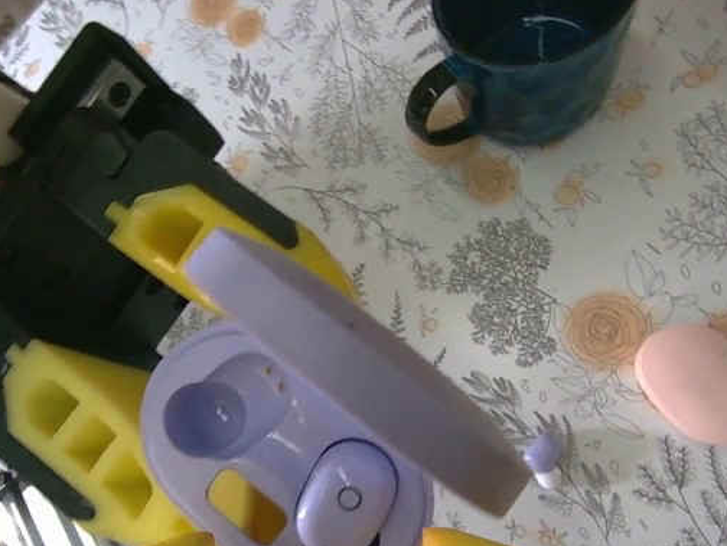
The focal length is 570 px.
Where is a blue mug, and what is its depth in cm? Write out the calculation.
Position in the image: (553, 35)
Opposite edges: (429, 70), (615, 70)
Size in the image = 615 − 429 = 186 px
True size ≈ 9.3 cm
Distance from the camera = focal length × true size ÷ size in the image = 570 × 9.3 ÷ 186 = 28.5 cm
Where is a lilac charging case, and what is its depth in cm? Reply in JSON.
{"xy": [264, 392], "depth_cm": 10.6}
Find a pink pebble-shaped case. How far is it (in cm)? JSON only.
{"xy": [708, 392], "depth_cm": 25.1}
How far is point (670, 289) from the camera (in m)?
0.285
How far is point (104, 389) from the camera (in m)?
0.118
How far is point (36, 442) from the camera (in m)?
0.117
